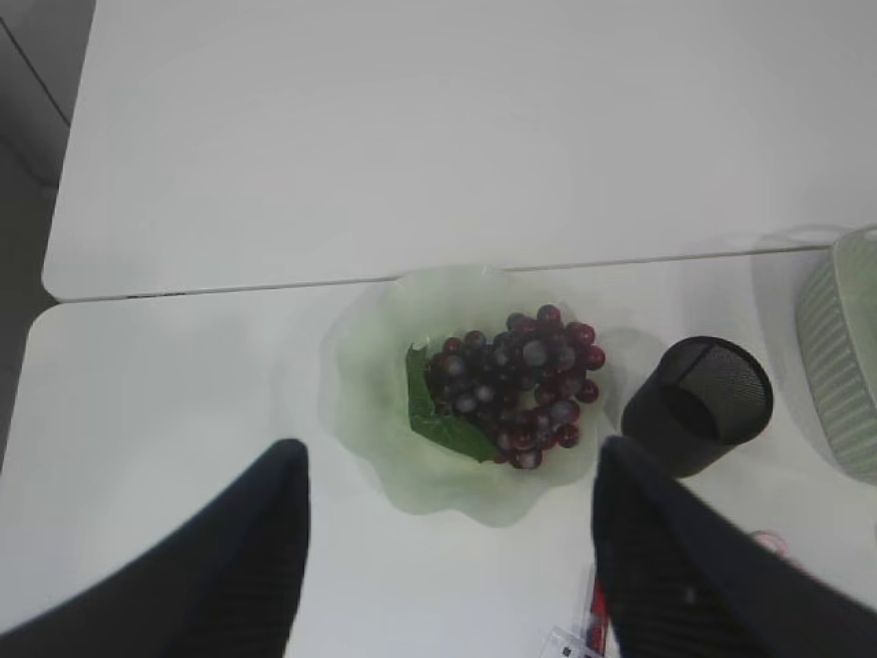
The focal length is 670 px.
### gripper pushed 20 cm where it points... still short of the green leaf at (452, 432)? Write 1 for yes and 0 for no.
1

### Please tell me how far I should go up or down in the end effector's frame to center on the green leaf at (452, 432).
20.8 cm down

